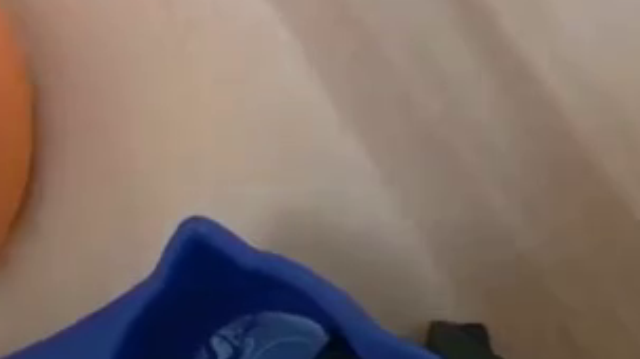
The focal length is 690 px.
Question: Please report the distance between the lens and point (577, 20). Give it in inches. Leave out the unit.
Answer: 3.6

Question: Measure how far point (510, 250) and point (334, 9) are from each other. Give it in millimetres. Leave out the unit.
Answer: 44

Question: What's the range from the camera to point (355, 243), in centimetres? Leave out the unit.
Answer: 10.5

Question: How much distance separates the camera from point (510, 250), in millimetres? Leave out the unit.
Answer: 96

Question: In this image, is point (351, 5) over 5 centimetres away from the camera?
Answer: Yes

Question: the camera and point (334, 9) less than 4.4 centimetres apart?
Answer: No

